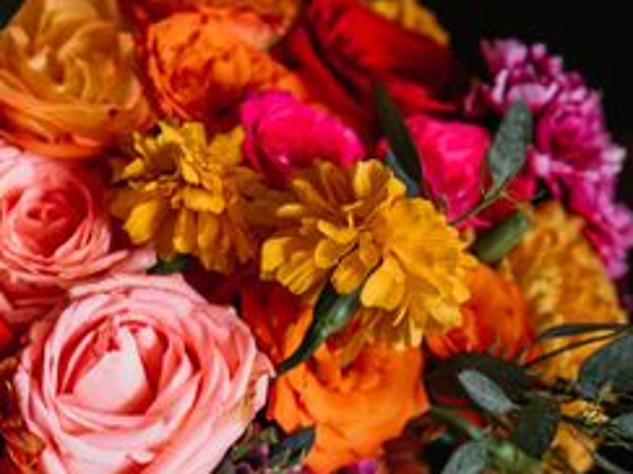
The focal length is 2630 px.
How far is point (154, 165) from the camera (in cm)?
58.5
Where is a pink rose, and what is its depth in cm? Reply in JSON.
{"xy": [136, 402], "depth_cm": 56.5}
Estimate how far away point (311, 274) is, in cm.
56.3
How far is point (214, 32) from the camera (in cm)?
62.3
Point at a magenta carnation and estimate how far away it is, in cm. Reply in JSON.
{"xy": [566, 141], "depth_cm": 63.7}
